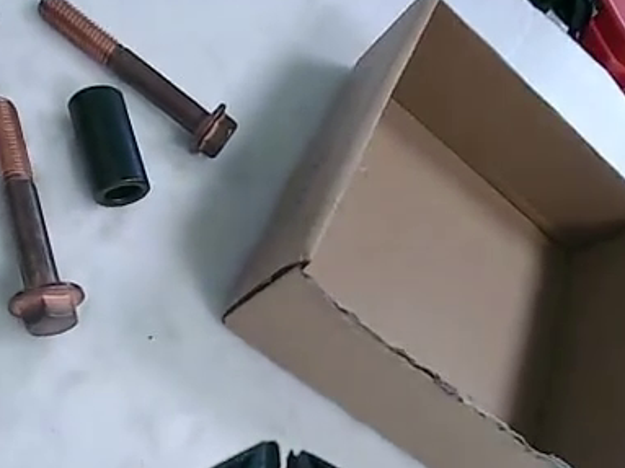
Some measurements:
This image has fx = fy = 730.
Q1. How broad is the sleeve? A rough figure will do.
A1. 16 mm.

Q2. What would the sleeve measure tip to tip?
(1) 23 mm
(2) 36 mm
A2. (2)

Q3. I need the actual distance from the bolt at (30, 216) to the box at (465, 279), not the on-screen one.
(1) 84 mm
(2) 179 mm
A3. (2)

Q4. Between the sleeve and the box, which is nearer the lens?
(1) the sleeve
(2) the box
A4. (1)

